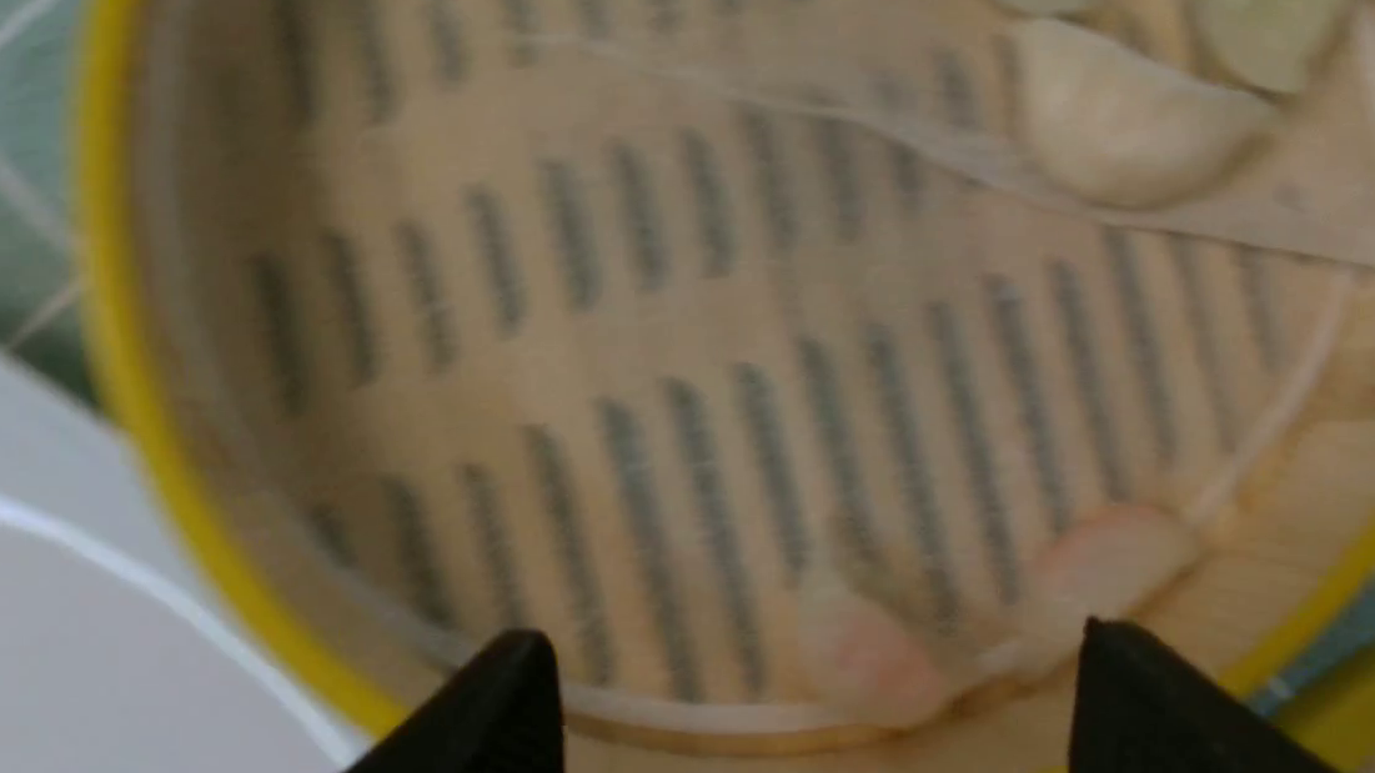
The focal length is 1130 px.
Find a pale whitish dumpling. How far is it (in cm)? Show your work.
Position in the image: (1138, 131)
Edges: (1093, 201), (1149, 59)
Size in pixels = sqrt((1149 - 1093)^2 + (201 - 59)^2) = 153 px
True size ≈ 2.8 cm
Depth = focal length * true size / size in pixels = 1130 * 2.8 / 153 = 20.7 cm
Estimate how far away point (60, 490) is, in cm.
19.6
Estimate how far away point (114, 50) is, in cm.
16.9
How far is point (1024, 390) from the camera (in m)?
0.23
